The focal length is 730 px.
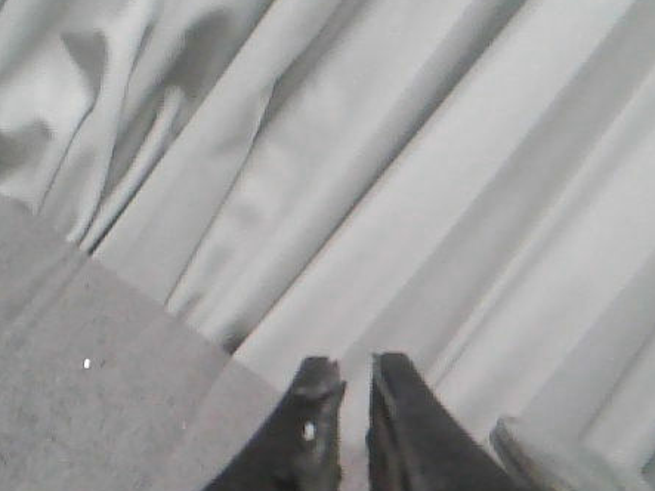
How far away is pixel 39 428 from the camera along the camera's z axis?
1.197 feet

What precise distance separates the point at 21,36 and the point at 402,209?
358 mm

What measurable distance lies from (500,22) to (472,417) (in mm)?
376

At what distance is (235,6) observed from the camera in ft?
2.09

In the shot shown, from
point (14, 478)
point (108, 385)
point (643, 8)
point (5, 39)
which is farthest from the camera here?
point (643, 8)

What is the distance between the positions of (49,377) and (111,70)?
12.80 inches

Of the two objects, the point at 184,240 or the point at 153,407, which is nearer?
the point at 153,407

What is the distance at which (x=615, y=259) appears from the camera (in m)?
0.68

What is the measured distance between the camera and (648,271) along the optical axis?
0.68 m

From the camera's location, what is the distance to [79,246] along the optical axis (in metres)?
0.66

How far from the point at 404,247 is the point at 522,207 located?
127 millimetres

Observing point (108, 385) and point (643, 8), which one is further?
point (643, 8)

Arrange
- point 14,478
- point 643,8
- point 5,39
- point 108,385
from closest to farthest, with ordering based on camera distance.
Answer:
point 14,478 → point 108,385 → point 5,39 → point 643,8

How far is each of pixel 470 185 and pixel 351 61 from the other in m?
0.16

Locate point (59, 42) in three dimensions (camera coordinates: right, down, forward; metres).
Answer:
(-0.236, -0.180, 0.654)

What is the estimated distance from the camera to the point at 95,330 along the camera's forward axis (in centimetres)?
51.7

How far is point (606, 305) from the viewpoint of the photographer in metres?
0.68

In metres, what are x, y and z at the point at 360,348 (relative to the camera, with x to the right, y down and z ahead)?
(0.031, 0.096, 0.684)

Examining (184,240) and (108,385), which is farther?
(184,240)

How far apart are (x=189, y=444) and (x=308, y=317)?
23.9cm

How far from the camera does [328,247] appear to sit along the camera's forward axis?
0.68 m

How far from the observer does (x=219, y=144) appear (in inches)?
25.44

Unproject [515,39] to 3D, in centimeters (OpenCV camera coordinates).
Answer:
(17.2, -18.9, 66.1)
